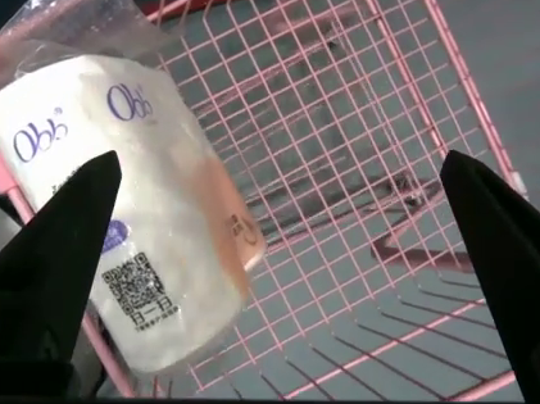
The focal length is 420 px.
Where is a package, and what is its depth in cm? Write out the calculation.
Pixel: (84, 104)
Endpoints: (27, 17), (217, 338)
Span in pixels = √((217 − 27)² + (338 − 17)²) = 373 px
Physical span ≈ 19.0 cm
Distance from the camera = focal length × physical span ÷ span in pixels = 420 × 19.0 ÷ 373 = 21.4 cm
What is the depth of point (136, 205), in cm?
20.8
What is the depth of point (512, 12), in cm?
105.6
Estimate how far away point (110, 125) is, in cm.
20.8
